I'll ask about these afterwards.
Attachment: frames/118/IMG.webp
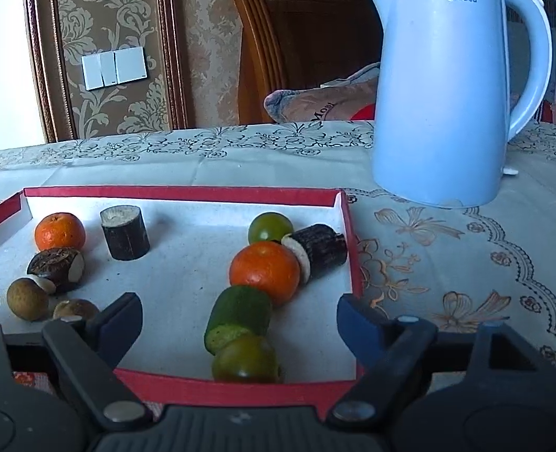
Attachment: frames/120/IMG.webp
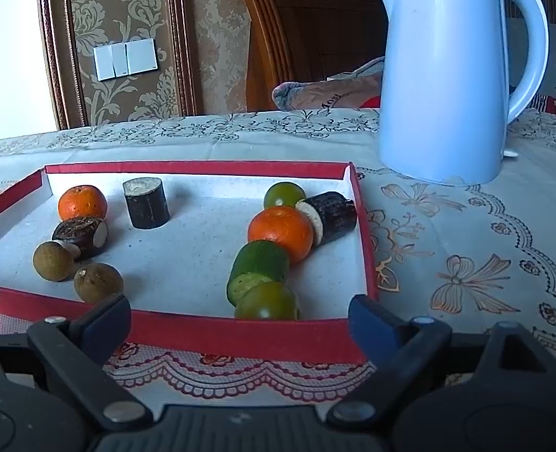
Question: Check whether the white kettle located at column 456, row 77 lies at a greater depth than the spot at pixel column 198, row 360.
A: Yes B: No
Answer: A

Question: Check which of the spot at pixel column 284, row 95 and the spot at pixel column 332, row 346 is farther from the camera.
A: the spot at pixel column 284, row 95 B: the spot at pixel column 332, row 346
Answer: A

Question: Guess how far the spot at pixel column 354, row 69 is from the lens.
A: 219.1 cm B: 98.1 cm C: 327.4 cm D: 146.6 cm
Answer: D

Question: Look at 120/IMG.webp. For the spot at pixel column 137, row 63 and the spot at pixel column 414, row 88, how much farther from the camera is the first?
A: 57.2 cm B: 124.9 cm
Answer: A

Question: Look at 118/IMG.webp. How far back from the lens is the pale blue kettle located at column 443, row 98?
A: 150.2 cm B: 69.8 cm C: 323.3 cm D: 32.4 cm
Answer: D

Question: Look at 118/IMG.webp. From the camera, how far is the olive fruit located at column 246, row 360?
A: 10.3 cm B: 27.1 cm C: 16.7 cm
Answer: C

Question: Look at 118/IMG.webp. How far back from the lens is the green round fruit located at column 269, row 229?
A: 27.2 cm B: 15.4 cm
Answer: A

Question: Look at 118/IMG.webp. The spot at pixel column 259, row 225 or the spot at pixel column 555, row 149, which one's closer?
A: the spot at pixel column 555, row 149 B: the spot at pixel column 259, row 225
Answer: B

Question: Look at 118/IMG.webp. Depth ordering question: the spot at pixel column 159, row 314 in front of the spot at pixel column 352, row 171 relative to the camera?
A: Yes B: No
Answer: A

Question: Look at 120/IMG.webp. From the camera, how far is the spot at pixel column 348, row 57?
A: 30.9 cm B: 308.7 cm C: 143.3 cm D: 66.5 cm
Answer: C

